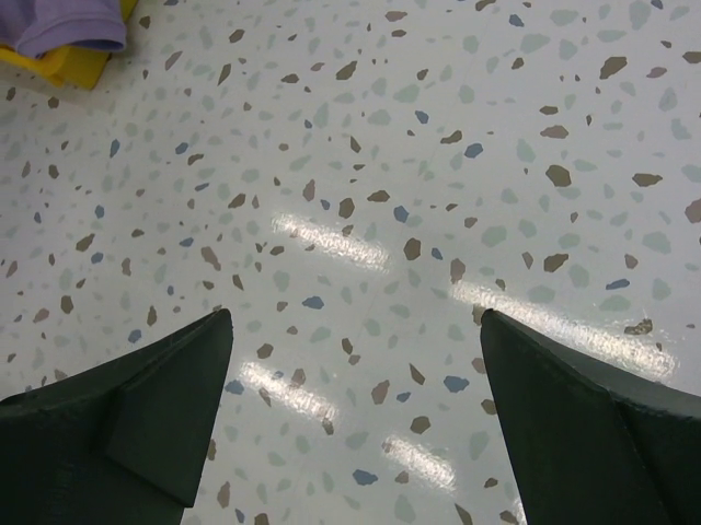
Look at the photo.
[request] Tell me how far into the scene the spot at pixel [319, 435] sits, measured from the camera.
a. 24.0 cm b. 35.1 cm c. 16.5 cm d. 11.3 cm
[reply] b. 35.1 cm
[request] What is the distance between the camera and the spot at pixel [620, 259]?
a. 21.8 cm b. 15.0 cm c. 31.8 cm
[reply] c. 31.8 cm
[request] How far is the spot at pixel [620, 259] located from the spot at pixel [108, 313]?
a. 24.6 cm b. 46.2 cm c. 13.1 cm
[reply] b. 46.2 cm
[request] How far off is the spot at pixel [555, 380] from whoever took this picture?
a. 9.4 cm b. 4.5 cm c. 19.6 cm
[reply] a. 9.4 cm
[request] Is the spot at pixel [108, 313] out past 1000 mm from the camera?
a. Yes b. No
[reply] b. No
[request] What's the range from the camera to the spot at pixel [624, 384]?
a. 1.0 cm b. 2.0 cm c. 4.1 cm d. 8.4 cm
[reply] d. 8.4 cm
